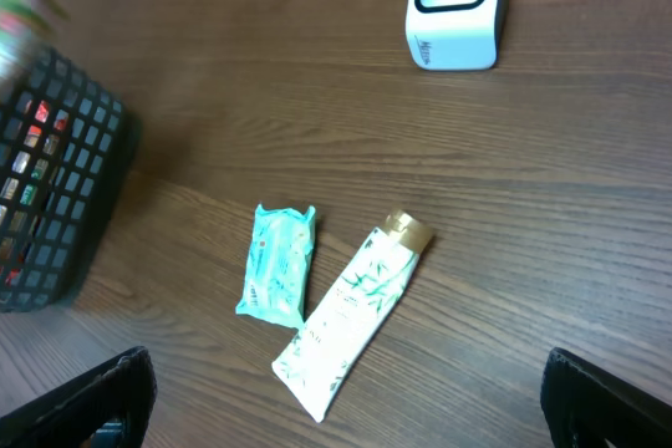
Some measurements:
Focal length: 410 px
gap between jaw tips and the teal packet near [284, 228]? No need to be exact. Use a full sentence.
Measured from the fingertips, the teal packet is 0.35m away.
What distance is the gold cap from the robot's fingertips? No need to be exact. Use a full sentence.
From the fingertips, the distance to the gold cap comes to 0.28m.
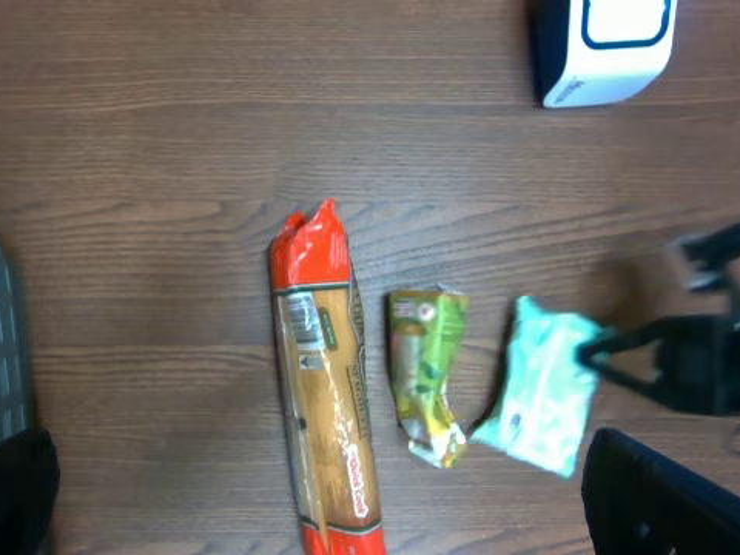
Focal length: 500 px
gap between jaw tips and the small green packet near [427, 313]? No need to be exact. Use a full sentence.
Measured from the fingertips, the small green packet near [427, 313] is 0.30m away.
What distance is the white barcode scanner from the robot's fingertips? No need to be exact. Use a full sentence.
From the fingertips, the distance to the white barcode scanner comes to 0.44m.
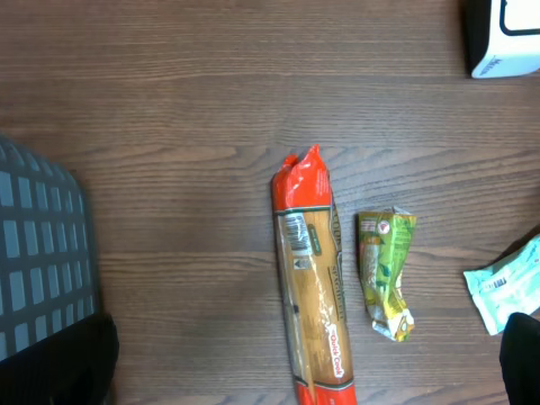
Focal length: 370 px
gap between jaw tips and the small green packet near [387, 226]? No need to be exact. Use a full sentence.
Measured from the fingertips, the small green packet near [387, 226] is 0.30m away.
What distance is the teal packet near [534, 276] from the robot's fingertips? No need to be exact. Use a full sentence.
From the fingertips, the distance to the teal packet near [534, 276] comes to 0.42m.
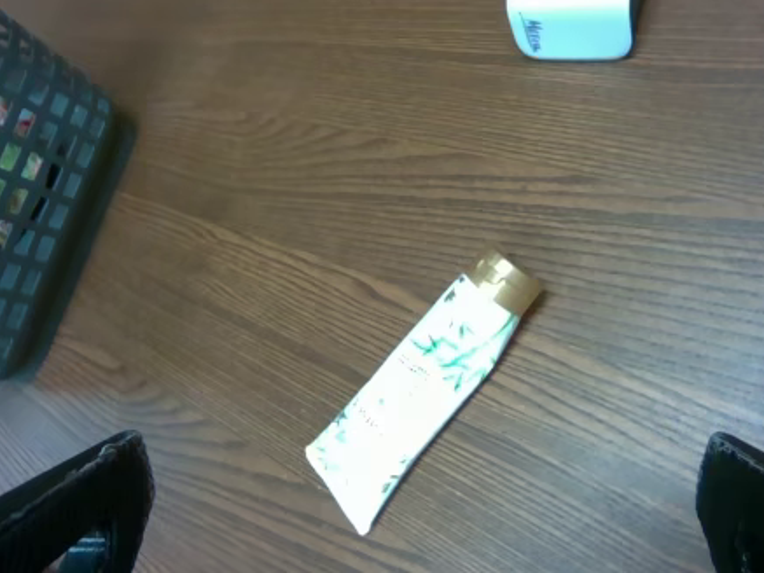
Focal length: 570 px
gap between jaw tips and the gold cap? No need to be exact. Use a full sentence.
Measured from the fingertips, the gold cap is 0.28m away.
